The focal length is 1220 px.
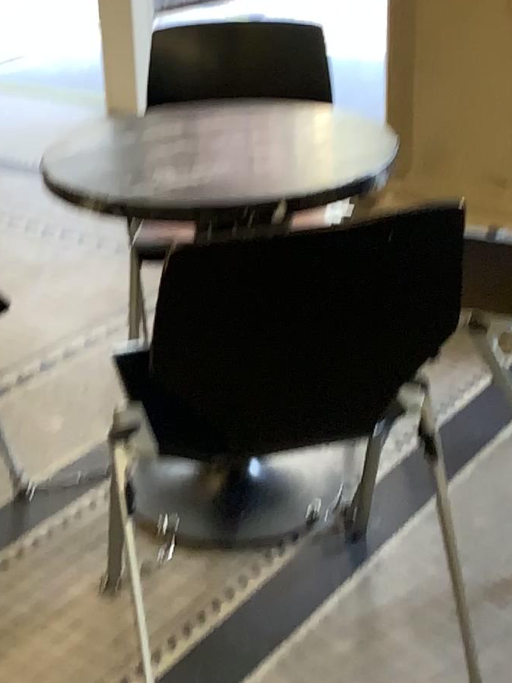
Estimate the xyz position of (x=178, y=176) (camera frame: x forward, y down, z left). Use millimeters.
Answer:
(2019, -277, 130)

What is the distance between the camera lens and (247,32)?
2707 millimetres

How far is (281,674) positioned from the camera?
1999mm

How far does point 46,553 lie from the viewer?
2.32 meters

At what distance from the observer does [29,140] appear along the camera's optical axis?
4865 millimetres

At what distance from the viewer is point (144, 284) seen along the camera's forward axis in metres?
2.77

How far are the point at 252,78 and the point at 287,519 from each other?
970 millimetres

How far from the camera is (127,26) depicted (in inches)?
111

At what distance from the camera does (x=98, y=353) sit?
313cm

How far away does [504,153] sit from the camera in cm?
318

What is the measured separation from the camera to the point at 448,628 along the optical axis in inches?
82.5

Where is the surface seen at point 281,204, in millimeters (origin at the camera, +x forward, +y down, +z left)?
(1926, -218, -41)

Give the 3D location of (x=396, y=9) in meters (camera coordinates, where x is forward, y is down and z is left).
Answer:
(3.29, -0.91, -0.38)
